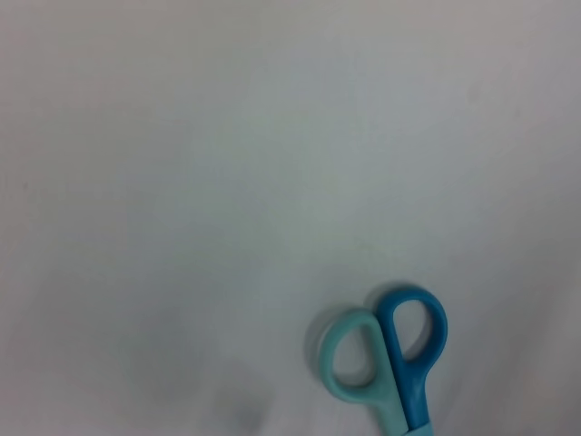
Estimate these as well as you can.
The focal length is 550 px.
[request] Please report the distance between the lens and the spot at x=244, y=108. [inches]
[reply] It's 6.8 in away.
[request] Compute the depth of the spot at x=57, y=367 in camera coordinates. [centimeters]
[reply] The spot at x=57, y=367 sits about 17.0 cm away.
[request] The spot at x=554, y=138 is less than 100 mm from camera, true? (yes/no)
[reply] No
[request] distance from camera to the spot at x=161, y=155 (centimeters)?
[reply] 16.6 cm or so.
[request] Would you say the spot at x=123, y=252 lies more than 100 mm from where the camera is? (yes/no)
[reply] Yes
